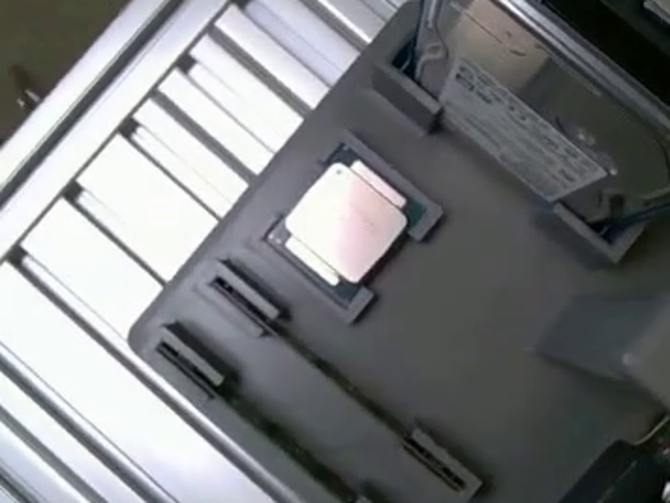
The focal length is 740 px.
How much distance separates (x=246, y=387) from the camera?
0.331 metres

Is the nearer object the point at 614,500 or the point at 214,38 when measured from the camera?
the point at 614,500

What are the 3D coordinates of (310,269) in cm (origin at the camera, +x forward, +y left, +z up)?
(32.3, 1.0, -0.8)

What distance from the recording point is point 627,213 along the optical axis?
0.851ft

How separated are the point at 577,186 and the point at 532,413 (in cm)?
11.2

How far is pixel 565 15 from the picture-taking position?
0.600ft

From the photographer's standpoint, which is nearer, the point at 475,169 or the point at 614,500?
the point at 614,500

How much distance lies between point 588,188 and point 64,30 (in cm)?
123.0

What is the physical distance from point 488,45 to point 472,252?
0.129m

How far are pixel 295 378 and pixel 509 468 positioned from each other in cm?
10.3

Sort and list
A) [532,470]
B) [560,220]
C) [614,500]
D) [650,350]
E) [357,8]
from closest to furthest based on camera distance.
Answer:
[650,350] → [614,500] → [560,220] → [532,470] → [357,8]

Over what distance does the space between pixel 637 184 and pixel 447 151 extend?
121mm

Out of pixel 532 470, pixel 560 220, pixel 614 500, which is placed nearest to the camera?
pixel 614 500

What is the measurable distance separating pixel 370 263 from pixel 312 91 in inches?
3.46

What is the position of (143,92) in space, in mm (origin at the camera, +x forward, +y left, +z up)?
(352, 90, 75)

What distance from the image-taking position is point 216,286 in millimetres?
309

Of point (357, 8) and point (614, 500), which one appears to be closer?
point (614, 500)

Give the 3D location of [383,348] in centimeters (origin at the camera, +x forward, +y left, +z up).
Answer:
(32.8, -2.2, -4.3)

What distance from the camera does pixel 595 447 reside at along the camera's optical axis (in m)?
0.320

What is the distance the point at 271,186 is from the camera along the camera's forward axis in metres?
0.337

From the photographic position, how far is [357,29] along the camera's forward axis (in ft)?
1.139

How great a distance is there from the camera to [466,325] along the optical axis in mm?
327

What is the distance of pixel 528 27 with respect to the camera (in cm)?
18.9
